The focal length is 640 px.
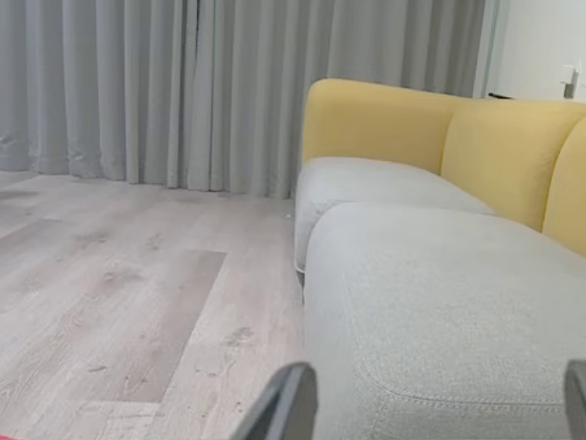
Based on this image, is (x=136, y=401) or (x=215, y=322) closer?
(x=136, y=401)

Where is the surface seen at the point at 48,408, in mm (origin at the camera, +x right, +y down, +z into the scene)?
(-427, 336, 1191)

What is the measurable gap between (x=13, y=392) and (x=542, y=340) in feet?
3.26

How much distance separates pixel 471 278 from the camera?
87.5 cm

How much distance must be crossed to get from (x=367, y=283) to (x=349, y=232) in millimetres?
335

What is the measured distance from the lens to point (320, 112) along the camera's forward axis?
284.8 cm

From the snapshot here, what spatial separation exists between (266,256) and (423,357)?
1.76m

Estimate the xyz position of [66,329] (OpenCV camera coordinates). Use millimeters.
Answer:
(-511, 257, 1573)

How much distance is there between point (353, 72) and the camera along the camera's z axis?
3.62 m

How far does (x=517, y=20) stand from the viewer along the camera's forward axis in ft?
9.71

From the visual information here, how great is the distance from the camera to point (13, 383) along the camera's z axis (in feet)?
4.20

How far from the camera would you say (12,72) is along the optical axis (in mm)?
3632

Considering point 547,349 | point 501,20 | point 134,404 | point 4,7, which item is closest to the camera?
point 547,349

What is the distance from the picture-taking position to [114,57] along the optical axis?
3.62 metres

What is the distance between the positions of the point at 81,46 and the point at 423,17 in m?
1.75

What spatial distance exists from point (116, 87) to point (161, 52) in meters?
0.29

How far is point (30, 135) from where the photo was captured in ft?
12.05

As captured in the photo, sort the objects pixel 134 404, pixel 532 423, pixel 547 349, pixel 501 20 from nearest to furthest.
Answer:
pixel 532 423, pixel 547 349, pixel 134 404, pixel 501 20

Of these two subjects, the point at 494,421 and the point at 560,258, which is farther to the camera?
the point at 560,258

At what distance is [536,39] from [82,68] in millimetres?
2252

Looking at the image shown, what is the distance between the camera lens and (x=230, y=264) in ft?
7.33

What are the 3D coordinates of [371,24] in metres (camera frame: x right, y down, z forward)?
(0.432, -1.034, 3.586)
